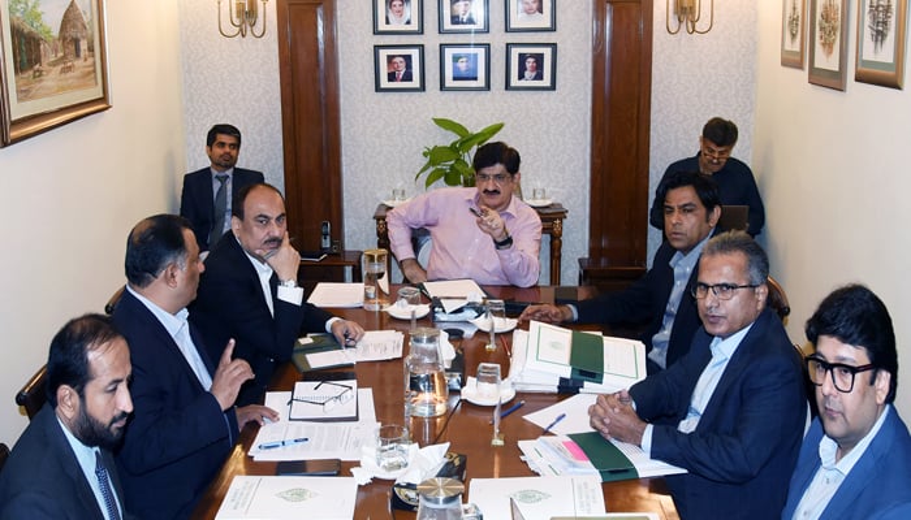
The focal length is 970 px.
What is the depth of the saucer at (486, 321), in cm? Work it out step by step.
Opposite edges: (469, 322), (517, 326)
Physical size ≈ 17.6 cm
Size in pixels = √((517 − 469)² + (326 − 322)²) = 48 px
Depth = focal length × physical size ÷ size in pixels = 970 × 17.6 ÷ 48 = 355.7 cm
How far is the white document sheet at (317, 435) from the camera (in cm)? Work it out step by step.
Opposite edges: (260, 427), (376, 427)
Physical size ≈ 31.7 cm
Size in pixels = 376 − 260 = 116 px
Depth = focal length × physical size ÷ size in pixels = 970 × 31.7 ÷ 116 = 265.1 cm
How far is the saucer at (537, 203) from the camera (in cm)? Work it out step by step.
Opposite edges: (525, 202), (554, 202)
Physical size ≈ 18.6 cm
Size in pixels = 554 − 525 = 29 px
Depth = focal length × physical size ÷ size in pixels = 970 × 18.6 ÷ 29 = 622.1 cm
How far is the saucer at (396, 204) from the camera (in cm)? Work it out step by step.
Opposite edges: (380, 201), (407, 200)
Physical size ≈ 17.3 cm
Size in pixels = √((407 − 380)² + (201 − 200)²) = 27 px
Depth = focal length × physical size ÷ size in pixels = 970 × 17.3 ÷ 27 = 621.5 cm
